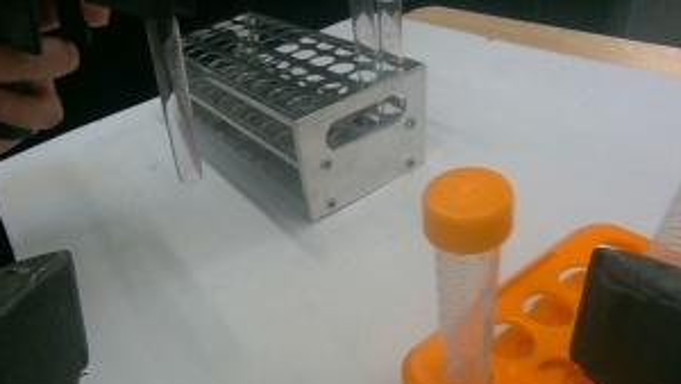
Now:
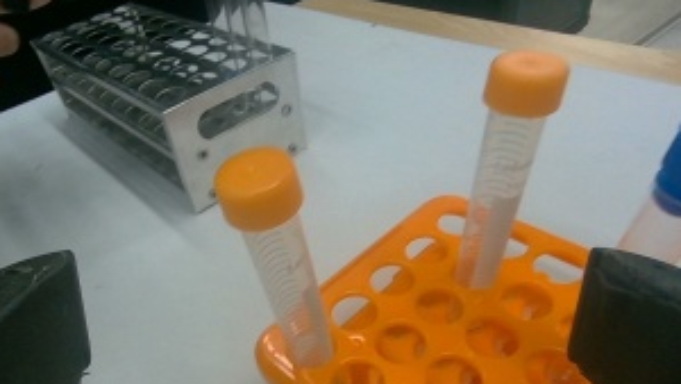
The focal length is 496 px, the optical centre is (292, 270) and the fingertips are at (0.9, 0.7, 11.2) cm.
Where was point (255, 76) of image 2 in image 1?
[386, 88]
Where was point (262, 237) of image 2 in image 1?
[459, 260]
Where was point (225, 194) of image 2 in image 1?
[434, 214]
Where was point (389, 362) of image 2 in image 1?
out of view
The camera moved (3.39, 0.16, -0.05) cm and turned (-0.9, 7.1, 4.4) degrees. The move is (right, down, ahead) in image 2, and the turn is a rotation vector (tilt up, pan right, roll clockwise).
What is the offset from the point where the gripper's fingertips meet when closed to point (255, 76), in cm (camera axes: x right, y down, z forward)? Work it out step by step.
In image 1: (386, 88)
Lens distortion: small
With the camera's turn undone = (386, 88) rotated by (0.9, -7.1, -4.4) degrees = (310, 77)
Disparity in x = 310 - 255 = 55 px
Pixels from centre = 310 - 292 = 18 px
Depth = (focal length * move right - pixels from centre * move ahead) / disparity = (496 * 3.39 - 18 * (-0.05)) / 55 = (1681.44 - (-0.9)) / 55 = 1682.34 / 55 = 30.6 cm
Right of the camera = (x - centre x) * depth / focal length = (255 - 292) * 30.6 / 496 = -2.3 cm
Down from the camera = (y - centre y) * depth / focal length = (76 - 270) * 30.6 / 496 = -12.0 cm
Offset = (right, down, depth) - fingertips = (-2.3, -12.0, 30.6) - (0.9, 0.7, 11.2) = (-3.2, -12.7, 19.4) cm
If I closed now, would that point be between the fingertips? no
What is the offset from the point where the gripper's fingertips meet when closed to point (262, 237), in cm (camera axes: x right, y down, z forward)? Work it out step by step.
In image 1: (459, 260)
Lens distortion: small
With the camera's turn undone = (459, 260) rotated by (0.9, -7.1, -4.4) degrees = (392, 243)
Disparity in x = 392 - 262 = 130 px
Pixels from centre = 392 - 292 = 100 px
Depth = (focal length * move right - pixels from centre * move ahead) / disparity = (496 * 3.39 - 100 * (-0.05)) / 130 = (1681.44 - (-5)) / 130 = 1686.44 / 130 = 13.0 cm
Right of the camera = (x - centre x) * depth / focal length = (262 - 292) * 13.0 / 496 = -0.8 cm
Down from the camera = (y - centre y) * depth / focal length = (237 - 270) * 13.0 / 496 = -0.9 cm
Offset = (right, down, depth) - fingertips = (-0.8, -0.9, 13.0) - (0.9, 0.7, 11.2) = (-1.7, -1.6, 1.8) cm
If I closed now, would that point be between the fingertips? no
